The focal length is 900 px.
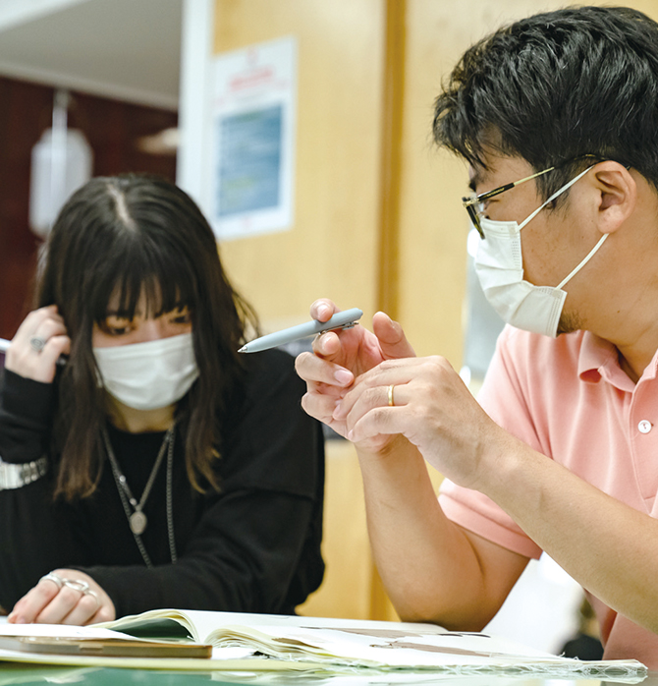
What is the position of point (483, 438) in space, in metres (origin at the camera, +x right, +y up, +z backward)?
(0.15, -0.10, -0.90)

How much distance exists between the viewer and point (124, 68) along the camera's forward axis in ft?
11.9

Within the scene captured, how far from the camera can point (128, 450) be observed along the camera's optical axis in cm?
148

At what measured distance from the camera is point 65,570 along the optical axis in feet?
3.61

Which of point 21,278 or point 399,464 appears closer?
point 399,464

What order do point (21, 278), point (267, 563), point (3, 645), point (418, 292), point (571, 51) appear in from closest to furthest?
point (3, 645), point (571, 51), point (267, 563), point (418, 292), point (21, 278)

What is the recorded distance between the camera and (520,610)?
214 centimetres

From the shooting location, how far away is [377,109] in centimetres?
243

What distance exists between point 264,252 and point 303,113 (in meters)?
0.41

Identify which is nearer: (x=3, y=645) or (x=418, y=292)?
(x=3, y=645)

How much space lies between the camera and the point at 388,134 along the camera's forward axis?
7.99 ft

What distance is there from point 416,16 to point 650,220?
4.99 ft

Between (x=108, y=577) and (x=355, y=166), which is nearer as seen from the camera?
(x=108, y=577)

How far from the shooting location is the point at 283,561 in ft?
4.33

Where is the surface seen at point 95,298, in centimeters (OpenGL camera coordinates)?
(-36, 7, -139)

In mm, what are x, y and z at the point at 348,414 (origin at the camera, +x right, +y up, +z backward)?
(21, -77, -979)

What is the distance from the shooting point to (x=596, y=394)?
1146mm

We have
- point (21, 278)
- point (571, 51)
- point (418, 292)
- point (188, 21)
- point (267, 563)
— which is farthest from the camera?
point (21, 278)

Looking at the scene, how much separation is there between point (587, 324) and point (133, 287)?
0.67 m

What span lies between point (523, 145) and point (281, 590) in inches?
27.9

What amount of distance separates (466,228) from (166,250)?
1048 mm

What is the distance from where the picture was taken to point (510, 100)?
3.54ft

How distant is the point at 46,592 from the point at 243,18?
2.14 meters
